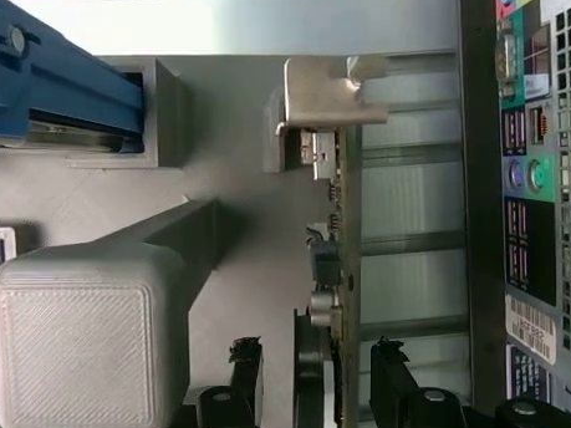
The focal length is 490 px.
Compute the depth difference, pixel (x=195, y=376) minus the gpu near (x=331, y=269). Around 7.5 cm deeper.
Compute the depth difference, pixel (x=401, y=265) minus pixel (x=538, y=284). Around 4.2 cm deeper.
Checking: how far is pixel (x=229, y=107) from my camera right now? It's 20.8 cm away.
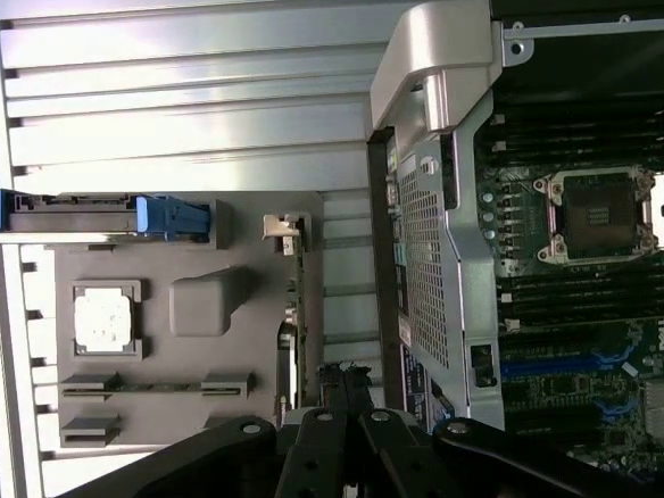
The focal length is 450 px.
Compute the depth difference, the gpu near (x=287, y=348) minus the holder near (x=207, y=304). Around 6.8 cm deeper.
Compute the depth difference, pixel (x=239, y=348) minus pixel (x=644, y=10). Around 15.6 cm deeper.
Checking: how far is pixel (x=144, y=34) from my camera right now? It's 36.1 cm away.
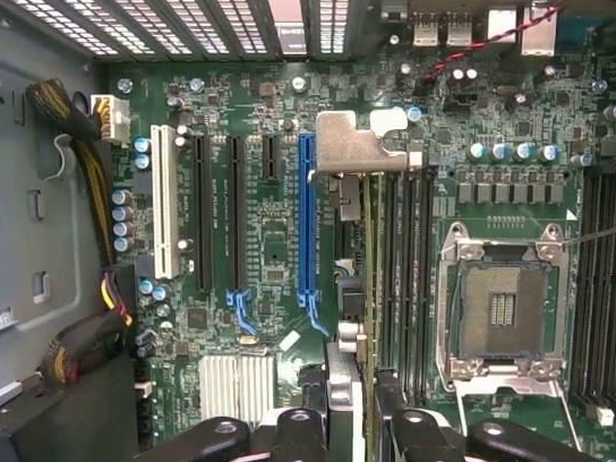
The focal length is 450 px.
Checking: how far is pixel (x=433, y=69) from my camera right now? It's 23.0 cm away.
